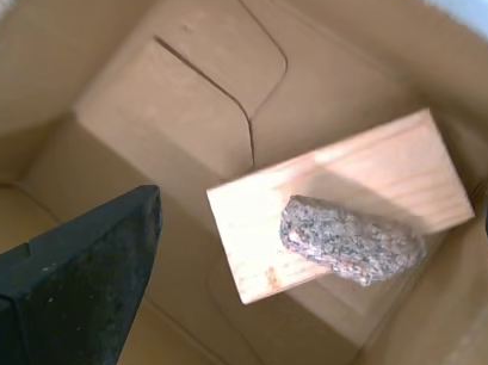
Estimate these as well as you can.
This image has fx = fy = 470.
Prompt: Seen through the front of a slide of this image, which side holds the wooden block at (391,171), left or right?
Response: right

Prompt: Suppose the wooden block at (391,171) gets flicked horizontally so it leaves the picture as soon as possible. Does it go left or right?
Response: right

